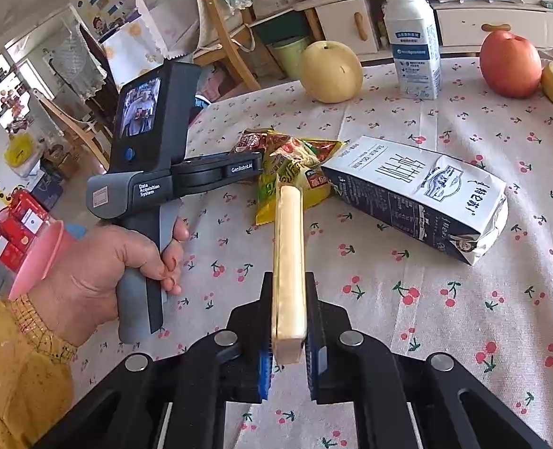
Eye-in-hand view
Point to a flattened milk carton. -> [419, 194]
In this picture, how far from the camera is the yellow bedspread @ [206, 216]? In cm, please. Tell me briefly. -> I don't see a yellow bedspread.
